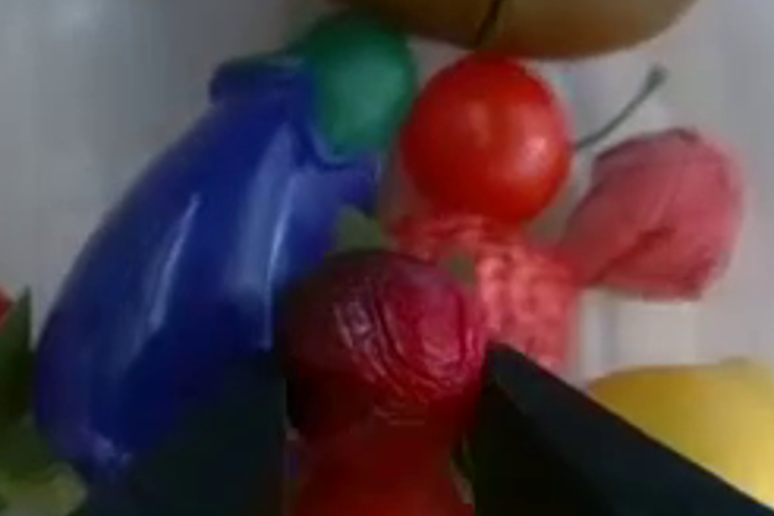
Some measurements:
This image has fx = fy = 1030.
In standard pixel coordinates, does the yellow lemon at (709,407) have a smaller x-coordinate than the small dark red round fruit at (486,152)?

no

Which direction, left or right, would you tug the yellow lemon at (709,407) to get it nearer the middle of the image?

left

